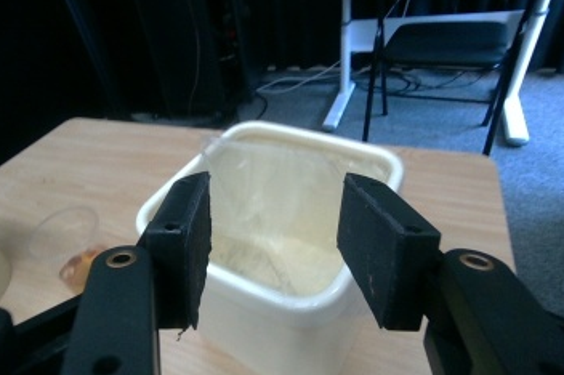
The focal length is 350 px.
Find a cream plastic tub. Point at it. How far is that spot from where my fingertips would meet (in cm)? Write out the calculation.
Where the fingertips would meet: pixel (268, 206), depth ≈ 11.2 cm
Cream plastic tub: pixel (306, 337), depth ≈ 20.5 cm
Ahead = object depth - fingertip depth = 20.5 - 11.2 = 9.3 cm
Right of the fingertips ≈ 3.0 cm
Down from the fingertips ≈ 8.3 cm
Distance = sqrt(ahead^2 + right^2 + down^2) = sqrt(9.3^2 + 3.0^2 + 8.3^2) = 12.8 cm
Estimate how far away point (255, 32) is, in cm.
201.3
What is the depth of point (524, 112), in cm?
156.1
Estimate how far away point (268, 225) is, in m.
0.390
